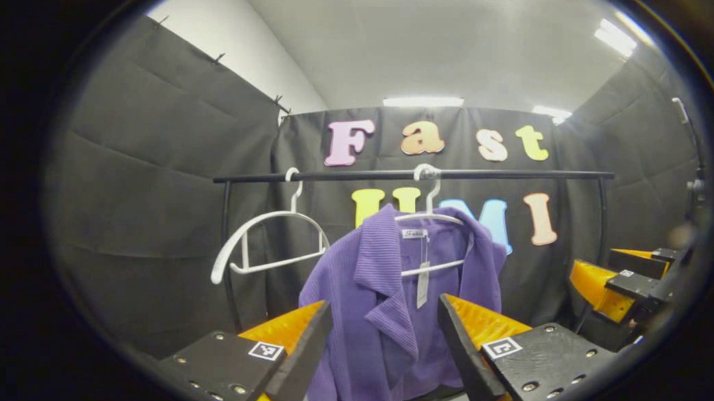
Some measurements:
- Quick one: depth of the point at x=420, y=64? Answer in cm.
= 201
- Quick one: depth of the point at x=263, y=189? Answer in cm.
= 122
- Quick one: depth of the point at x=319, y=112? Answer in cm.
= 140
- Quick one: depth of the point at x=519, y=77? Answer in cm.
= 162
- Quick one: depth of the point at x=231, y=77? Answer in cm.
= 97
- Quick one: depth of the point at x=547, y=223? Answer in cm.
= 73
